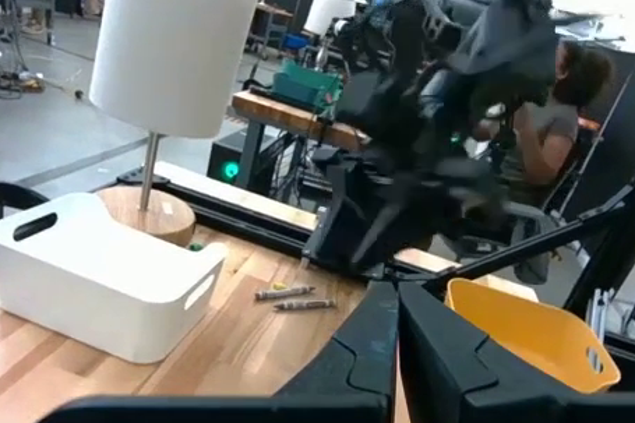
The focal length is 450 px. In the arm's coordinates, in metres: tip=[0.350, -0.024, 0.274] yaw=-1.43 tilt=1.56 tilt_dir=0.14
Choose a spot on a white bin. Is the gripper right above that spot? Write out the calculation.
White bin: pixel (98, 281)
Where the gripper would land: below the picture
Offset right in the picture ~ -0.190 m
Offset up in the picture ~ 0.257 m
Picture right, in the arm's axes = (cos(yaw), sin(yaw)) = (cos(-1.43), sin(-1.43)) = (0.140, -0.990)
Picture up, in the arm's axes = (-sin(yaw), cos(yaw)) = (0.990, 0.140)
Move = offset right * picture right + offset up * picture up = -0.190 * (0.140, -0.990) + 0.257 * (0.990, 0.140) = (0.228, 0.224) m
New position = tip + move = (0.350, -0.024) + (0.228, 0.224) = (0.578, 0.200) m
Distance to move = sqrt(0.228**2 + 0.224**2) = 0.320 m
Lined up (within 0.02 m)? 0.320 >= 0.02, so no
